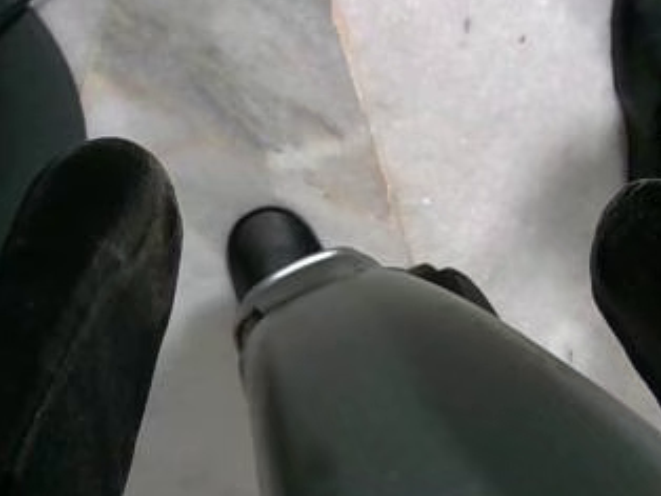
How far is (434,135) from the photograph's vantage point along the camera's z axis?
0.61m

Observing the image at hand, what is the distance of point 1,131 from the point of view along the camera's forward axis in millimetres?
566

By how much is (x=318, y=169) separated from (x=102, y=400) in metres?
0.54

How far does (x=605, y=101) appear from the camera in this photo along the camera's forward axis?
61.4 centimetres

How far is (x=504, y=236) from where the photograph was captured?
624 mm

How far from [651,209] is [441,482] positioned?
0.156 feet

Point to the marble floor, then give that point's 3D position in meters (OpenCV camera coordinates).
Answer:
(487,43), at (0.112, -0.147, 0.601)

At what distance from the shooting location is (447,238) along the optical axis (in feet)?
2.04

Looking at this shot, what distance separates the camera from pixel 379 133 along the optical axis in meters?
0.61

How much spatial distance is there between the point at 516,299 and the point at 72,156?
565 millimetres

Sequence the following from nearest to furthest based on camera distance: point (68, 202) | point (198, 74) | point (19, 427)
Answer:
point (19, 427) → point (68, 202) → point (198, 74)

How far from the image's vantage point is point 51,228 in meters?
0.08

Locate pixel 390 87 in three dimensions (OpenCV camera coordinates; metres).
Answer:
(0.043, -0.114, 0.601)

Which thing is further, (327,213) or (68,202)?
(327,213)

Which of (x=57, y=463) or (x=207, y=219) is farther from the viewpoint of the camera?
(x=207, y=219)

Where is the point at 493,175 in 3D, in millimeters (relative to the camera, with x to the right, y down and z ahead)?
(118, -53, 616)

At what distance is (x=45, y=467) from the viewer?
62 mm

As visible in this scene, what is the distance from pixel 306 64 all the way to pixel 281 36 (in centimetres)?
2.6
